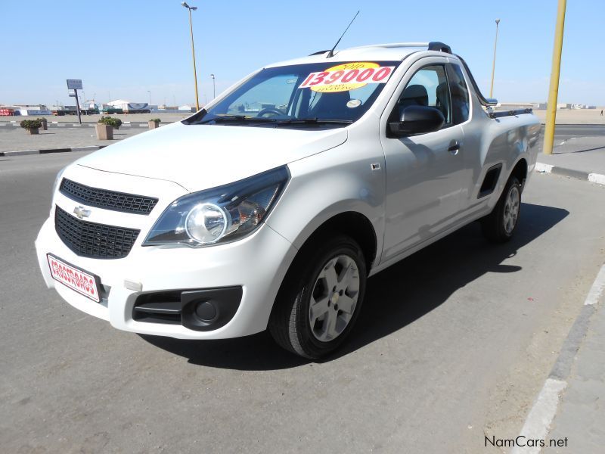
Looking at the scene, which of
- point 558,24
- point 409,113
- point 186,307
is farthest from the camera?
point 558,24

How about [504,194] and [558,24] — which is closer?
[504,194]

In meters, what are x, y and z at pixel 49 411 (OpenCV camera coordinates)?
(-1.25, 0.91, 2.45)

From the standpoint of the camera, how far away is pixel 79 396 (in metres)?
2.56

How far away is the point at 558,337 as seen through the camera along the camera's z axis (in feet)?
10.5

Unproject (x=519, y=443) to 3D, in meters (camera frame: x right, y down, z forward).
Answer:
(0.96, 0.96, 2.19)

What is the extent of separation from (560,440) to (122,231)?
87.3 inches

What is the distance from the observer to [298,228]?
244cm

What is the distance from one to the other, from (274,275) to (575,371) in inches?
67.8

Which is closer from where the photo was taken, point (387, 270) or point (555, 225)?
point (387, 270)

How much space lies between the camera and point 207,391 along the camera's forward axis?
2.61 meters

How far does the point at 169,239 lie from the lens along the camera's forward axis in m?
2.30

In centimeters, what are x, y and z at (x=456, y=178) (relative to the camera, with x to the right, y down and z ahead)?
(118, -37, 379)

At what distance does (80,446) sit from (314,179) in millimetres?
1660

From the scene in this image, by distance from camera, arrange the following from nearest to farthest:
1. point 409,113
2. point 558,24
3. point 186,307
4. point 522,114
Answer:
point 186,307, point 409,113, point 522,114, point 558,24

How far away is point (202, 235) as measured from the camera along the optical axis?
229 centimetres

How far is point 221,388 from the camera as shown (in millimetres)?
2637

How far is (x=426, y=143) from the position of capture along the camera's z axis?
342 centimetres

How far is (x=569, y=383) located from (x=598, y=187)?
7.67 meters

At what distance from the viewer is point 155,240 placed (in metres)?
2.30

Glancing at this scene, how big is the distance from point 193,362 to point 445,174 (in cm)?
219

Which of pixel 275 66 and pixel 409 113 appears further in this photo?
pixel 275 66

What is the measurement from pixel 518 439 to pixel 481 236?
362 cm
